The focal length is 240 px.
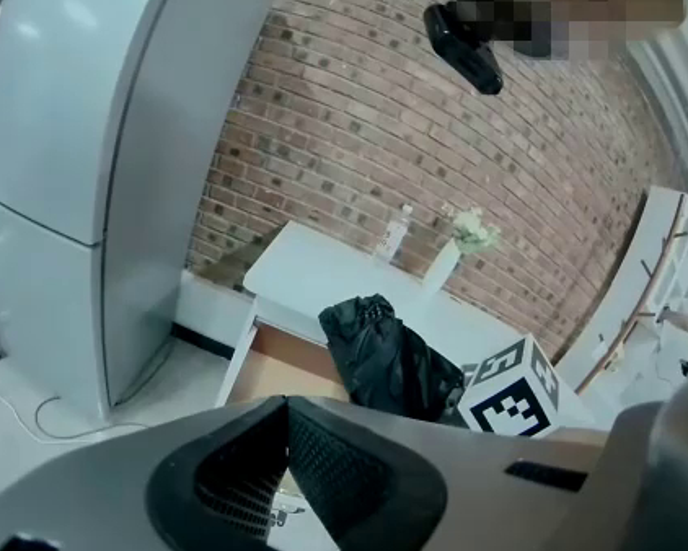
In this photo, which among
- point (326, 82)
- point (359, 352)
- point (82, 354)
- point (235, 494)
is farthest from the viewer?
point (326, 82)

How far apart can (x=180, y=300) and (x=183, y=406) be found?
45.5 centimetres

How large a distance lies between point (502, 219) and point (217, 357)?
4.591 ft

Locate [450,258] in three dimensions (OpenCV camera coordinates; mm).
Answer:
(373, -59, 864)

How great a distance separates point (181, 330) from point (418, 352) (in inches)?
42.79

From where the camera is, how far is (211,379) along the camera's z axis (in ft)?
2.969

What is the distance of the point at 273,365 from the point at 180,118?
2.060ft

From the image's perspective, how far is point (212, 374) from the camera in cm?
93.0

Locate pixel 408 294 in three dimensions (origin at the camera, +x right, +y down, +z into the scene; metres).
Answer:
(0.198, 0.057, 0.770)

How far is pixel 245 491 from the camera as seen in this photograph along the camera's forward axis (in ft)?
0.224

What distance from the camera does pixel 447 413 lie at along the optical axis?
0.248 meters

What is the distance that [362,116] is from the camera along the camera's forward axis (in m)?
0.793

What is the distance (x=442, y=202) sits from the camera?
945mm

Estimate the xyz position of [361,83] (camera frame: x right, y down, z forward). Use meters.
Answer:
(0.091, -0.660, 0.749)

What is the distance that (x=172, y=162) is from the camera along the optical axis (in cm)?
47.9

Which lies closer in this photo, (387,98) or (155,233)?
(155,233)

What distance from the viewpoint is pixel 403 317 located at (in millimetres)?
589

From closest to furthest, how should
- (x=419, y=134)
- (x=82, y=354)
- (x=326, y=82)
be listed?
(x=82, y=354) → (x=326, y=82) → (x=419, y=134)

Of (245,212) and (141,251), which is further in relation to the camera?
(245,212)

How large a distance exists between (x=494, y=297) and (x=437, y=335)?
0.726 meters

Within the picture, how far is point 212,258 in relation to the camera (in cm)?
91.6

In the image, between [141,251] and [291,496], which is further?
[141,251]

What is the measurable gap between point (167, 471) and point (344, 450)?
0.054 metres
